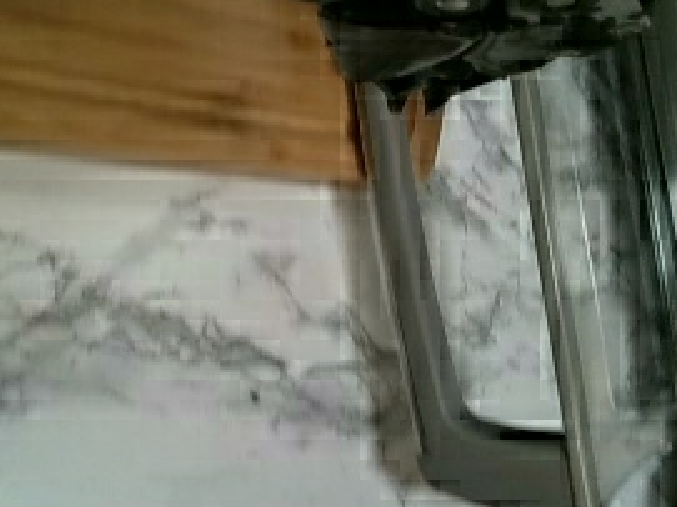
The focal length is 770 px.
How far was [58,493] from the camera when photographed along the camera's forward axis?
23.5 centimetres

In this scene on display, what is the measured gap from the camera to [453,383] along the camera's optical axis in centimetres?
29.0

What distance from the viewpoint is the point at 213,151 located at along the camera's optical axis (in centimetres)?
25.8

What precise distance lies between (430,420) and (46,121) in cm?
16.7

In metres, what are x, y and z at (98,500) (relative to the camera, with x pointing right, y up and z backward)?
(-0.076, -0.079, -0.243)

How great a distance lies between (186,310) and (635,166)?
0.269 meters

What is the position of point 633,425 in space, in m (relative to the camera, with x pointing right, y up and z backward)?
(0.149, -0.087, -0.408)

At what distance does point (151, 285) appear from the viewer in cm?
26.0

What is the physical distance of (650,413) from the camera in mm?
413

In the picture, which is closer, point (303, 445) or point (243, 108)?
point (243, 108)

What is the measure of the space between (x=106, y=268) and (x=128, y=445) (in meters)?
0.059

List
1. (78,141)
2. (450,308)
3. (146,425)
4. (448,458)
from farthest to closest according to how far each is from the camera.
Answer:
(450,308)
(448,458)
(146,425)
(78,141)

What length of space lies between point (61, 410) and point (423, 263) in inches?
5.32

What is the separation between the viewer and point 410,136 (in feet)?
1.030

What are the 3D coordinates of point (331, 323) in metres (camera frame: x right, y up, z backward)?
(-0.003, -0.028, -0.305)

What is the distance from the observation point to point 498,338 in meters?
0.362

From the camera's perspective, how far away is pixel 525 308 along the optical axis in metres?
0.376

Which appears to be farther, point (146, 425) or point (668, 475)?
point (668, 475)

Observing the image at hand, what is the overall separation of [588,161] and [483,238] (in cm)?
8.4

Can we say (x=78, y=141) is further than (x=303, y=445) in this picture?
No

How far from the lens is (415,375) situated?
0.285m

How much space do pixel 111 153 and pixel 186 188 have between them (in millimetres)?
35

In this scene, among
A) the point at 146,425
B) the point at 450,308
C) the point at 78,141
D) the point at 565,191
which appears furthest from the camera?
the point at 565,191
